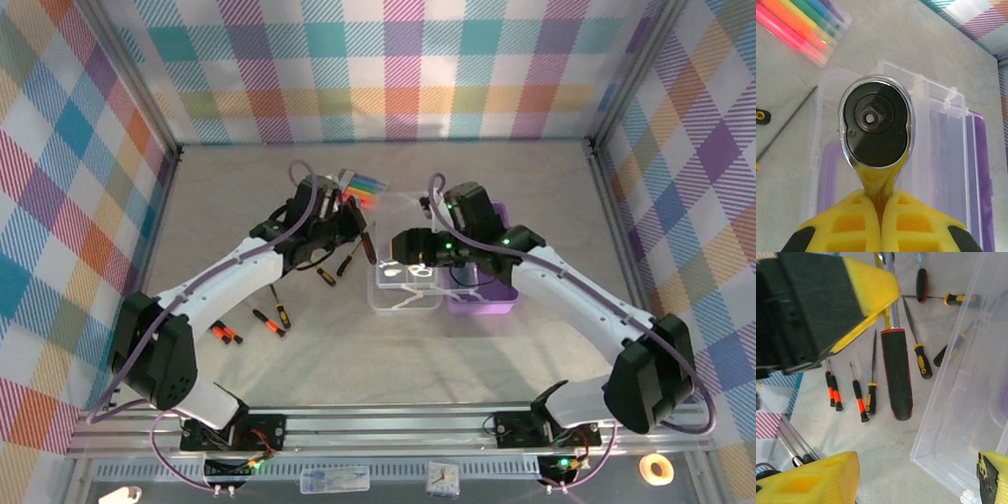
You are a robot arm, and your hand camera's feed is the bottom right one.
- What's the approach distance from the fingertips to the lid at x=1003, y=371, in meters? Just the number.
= 0.179
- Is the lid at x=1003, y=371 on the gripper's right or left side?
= right
